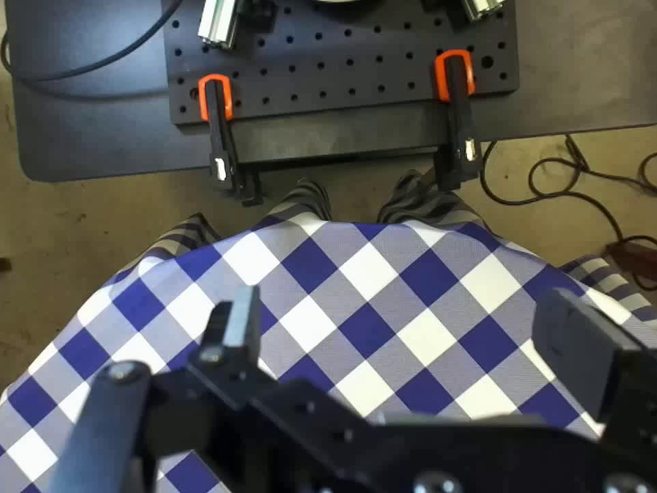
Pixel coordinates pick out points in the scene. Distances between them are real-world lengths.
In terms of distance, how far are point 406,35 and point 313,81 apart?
0.088 meters

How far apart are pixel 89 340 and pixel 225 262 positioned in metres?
0.170

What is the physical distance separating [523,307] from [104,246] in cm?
112.5

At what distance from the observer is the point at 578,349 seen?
0.140 m

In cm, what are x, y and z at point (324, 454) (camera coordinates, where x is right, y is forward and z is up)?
(-0.1, 8.1, -3.4)

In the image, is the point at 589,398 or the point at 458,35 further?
the point at 458,35

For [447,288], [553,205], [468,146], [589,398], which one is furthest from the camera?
[553,205]

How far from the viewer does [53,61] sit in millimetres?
458

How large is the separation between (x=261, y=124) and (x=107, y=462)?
40.3 centimetres

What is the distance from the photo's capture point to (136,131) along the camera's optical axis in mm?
459

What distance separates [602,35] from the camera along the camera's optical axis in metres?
0.446

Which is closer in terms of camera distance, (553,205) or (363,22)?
(363,22)

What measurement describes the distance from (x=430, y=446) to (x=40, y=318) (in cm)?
148.6

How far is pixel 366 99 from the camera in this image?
1.456ft

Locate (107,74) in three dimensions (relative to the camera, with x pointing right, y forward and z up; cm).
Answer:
(-20.6, 45.6, 15.9)

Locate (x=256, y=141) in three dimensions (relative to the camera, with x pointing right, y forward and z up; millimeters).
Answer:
(-67, 457, 96)

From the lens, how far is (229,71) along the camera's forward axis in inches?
17.54

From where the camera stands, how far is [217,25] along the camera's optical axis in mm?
423

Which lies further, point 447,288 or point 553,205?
point 553,205

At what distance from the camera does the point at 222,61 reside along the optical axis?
44.5cm

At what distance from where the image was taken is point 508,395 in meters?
0.507

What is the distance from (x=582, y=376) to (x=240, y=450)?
9.3 cm

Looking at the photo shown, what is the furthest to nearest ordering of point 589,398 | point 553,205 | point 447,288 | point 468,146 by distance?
point 553,205
point 447,288
point 468,146
point 589,398
